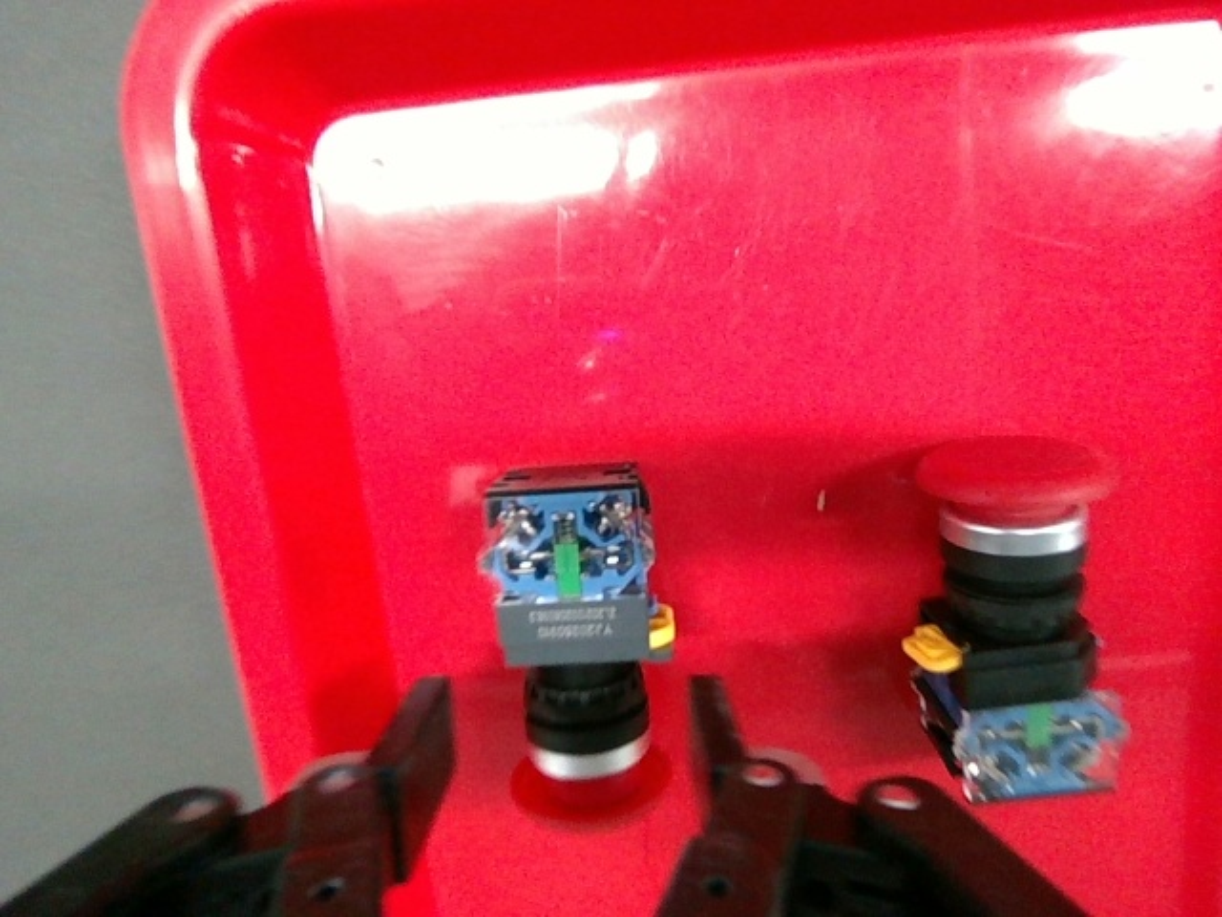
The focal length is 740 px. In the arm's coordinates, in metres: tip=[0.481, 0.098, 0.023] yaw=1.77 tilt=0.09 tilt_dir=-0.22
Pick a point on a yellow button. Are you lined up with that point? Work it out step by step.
Yellow button: at (927, 648)
Spot straight below the gripper: (570, 743)
Offset right in the image ≈ 0.079 m
Offset up in the image ≈ 0.020 m
Image right, in the arm's axes = (cos(yaw), sin(yaw)) = (cos(1.77), sin(1.77)) = (-0.198, 0.980)
Image up, in the arm's axes = (-sin(yaw), cos(yaw)) = (-0.980, -0.198)
Move = offset right × image right + offset up × image up = 0.079 × (-0.198, 0.980) + 0.020 × (-0.980, -0.198) = (-0.035, 0.073) m
New position = tip + move = (0.481, 0.098) + (-0.035, 0.073) = (0.446, 0.171) m
Distance to move = √((-0.035)² + 0.073²) = 0.081 m
Lined up (within 0.02 m)? 0.081 ≥ 0.02, so no
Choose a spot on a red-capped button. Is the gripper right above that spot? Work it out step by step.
Red-capped button: at (999, 478)
Spot straight below the gripper: (570, 743)
Offset right in the image ≈ 0.094 m
Offset up in the image ≈ 0.057 m
Image right, in the arm's axes = (cos(yaw), sin(yaw)) = (cos(1.77), sin(1.77)) = (-0.198, 0.980)
Image up, in the arm's axes = (-sin(yaw), cos(yaw)) = (-0.980, -0.198)
Move = offset right × image right + offset up × image up = 0.094 × (-0.198, 0.980) + 0.057 × (-0.980, -0.198) = (-0.074, 0.081) m
New position = tip + move = (0.481, 0.098) + (-0.074, 0.081) = (0.407, 0.179) m
Distance to move = √((-0.074)² + 0.081²) = 0.110 m
Lined up (within 0.02 m)? 0.110 ≥ 0.02, so no
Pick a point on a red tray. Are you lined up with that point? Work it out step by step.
Red tray: at (753, 249)
Spot straight below the gripper: (570, 743)
Offset right in the image ≈ 0.042 m
Offset up in the image ≈ 0.109 m
Image right, in the arm's axes = (cos(yaw), sin(yaw)) = (cos(1.77), sin(1.77)) = (-0.198, 0.980)
Image up, in the arm's axes = (-sin(yaw), cos(yaw)) = (-0.980, -0.198)
Move = offset right × image right + offset up × image up = 0.042 × (-0.198, 0.980) + 0.109 × (-0.980, -0.198) = (-0.115, 0.020) m
New position = tip + move = (0.481, 0.098) + (-0.115, 0.020) = (0.366, 0.118) m
Distance to move = √((-0.115)² + 0.020²) = 0.117 m
Lined up (within 0.02 m)? 0.117 ≥ 0.02, so no
